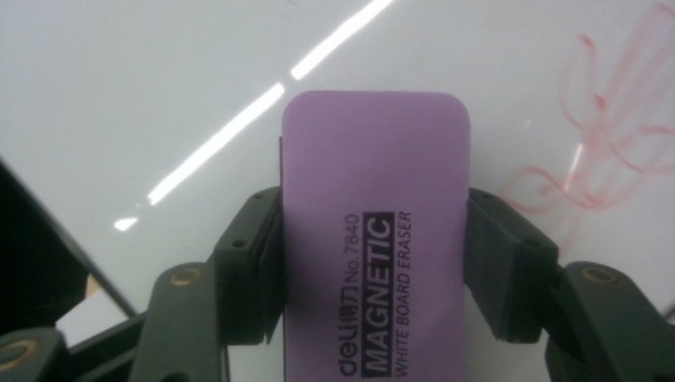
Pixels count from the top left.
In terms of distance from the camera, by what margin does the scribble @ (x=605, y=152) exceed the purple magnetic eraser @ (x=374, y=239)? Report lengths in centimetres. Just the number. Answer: 4.3
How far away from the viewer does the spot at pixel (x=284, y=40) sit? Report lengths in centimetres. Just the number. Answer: 11.2
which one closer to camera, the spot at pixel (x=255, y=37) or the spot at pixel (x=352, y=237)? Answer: spot at pixel (x=352, y=237)
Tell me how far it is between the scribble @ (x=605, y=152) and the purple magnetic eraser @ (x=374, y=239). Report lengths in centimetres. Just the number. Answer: 10.2
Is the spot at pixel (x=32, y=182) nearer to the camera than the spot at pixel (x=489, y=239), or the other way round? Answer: spot at pixel (x=489, y=239)
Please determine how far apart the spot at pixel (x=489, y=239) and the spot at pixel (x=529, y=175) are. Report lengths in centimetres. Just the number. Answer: 6.4
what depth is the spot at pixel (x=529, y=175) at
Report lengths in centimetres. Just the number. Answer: 12.3
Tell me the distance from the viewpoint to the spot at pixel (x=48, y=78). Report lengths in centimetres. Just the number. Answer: 10.8
